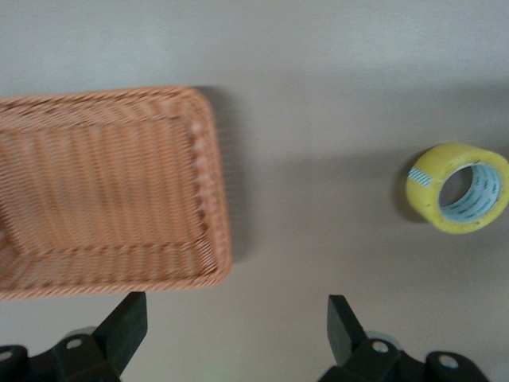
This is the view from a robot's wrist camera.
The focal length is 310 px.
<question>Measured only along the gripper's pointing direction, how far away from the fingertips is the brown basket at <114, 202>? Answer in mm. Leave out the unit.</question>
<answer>254</answer>
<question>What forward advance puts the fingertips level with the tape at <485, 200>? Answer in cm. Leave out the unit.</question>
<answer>23.4</answer>
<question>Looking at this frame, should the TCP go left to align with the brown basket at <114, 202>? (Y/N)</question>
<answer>Y</answer>
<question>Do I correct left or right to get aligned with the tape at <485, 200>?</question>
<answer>right</answer>
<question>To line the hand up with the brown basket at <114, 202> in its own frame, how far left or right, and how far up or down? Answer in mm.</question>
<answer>left 183; up 29</answer>
